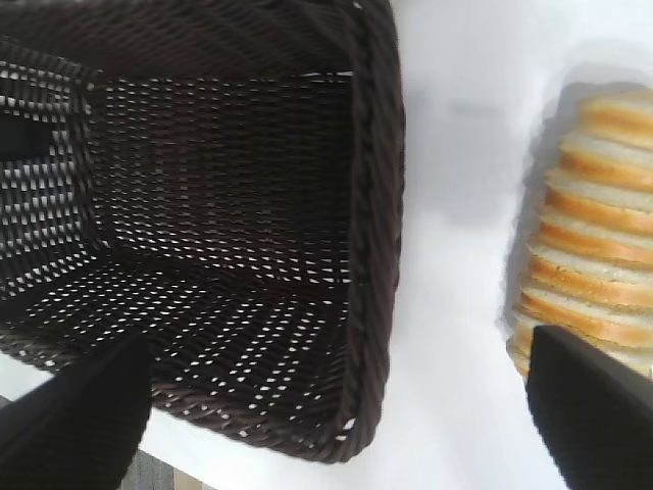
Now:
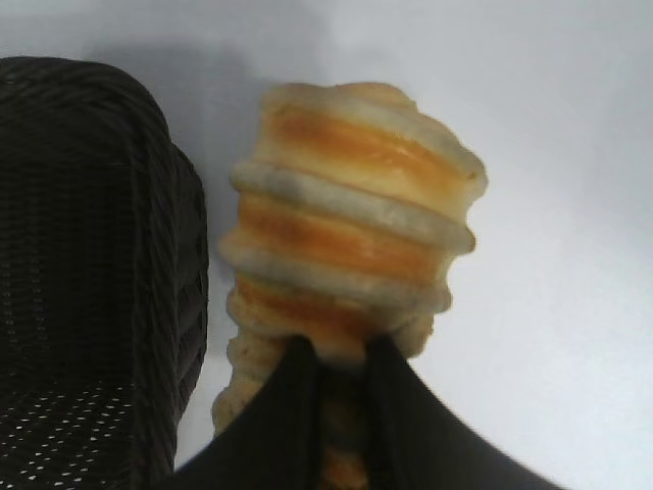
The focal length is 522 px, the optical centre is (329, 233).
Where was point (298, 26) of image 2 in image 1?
out of view
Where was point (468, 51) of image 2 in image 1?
out of view
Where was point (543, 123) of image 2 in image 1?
out of view
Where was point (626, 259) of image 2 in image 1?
out of view
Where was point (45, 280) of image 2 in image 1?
[276, 178]
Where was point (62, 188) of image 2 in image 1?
[289, 86]
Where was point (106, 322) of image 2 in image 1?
[331, 219]
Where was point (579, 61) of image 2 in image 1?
out of view
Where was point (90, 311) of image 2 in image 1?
[316, 209]
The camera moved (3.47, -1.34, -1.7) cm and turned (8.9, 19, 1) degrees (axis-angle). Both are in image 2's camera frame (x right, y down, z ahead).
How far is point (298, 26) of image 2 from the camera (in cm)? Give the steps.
In image 1: out of view, so can't triangulate
Estimated depth ≈ 35.6 cm
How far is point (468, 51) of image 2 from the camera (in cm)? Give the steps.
In image 1: out of view, so can't triangulate
Estimated depth ≈ 33.9 cm
